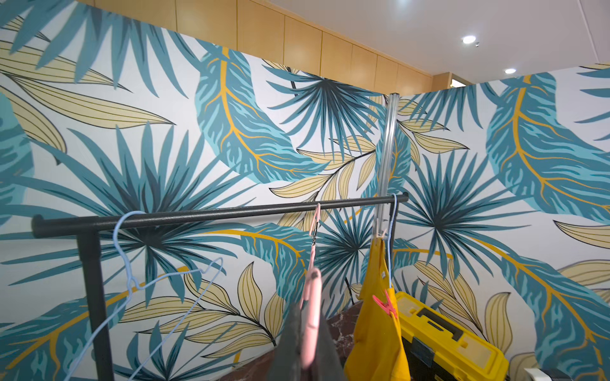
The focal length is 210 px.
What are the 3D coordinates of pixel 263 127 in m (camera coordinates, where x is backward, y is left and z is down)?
(-0.663, 0.128, -0.182)

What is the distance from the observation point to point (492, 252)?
0.691 meters

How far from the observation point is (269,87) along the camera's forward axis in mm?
652

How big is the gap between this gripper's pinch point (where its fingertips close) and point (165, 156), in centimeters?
57.0

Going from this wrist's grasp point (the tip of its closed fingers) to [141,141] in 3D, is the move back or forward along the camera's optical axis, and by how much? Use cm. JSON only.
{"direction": "forward", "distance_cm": 40.1}

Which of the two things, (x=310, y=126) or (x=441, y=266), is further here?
(x=441, y=266)

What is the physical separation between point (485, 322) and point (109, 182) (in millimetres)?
1159

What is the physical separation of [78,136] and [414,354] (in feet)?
3.479

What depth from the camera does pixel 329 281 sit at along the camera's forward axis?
956 millimetres

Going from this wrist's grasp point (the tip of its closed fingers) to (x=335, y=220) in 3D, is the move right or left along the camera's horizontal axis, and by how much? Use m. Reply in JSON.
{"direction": "right", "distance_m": 0.130}

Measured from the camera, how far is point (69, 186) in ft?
1.445

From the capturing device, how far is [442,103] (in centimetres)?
78.7

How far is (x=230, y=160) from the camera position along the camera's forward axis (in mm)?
624

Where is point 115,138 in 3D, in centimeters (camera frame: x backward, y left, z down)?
(-46.9, 41.5, -10.6)

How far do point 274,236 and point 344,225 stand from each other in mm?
339

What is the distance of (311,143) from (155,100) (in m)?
0.471

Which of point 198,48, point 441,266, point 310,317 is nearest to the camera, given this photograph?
point 310,317

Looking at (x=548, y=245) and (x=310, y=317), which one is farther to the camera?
(x=548, y=245)

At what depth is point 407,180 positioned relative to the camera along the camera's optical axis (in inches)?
36.37

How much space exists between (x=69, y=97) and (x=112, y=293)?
417 mm

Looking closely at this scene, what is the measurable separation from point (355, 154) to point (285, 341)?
89.1 centimetres

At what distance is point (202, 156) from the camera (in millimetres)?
578

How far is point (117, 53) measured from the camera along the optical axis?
0.446m

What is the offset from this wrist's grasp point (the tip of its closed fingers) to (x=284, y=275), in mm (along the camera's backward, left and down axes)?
(-714, 74, 255)

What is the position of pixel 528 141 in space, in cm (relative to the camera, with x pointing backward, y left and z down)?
(-60.6, -63.8, -12.9)

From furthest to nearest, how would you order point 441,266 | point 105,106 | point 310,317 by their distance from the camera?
point 441,266 > point 105,106 > point 310,317
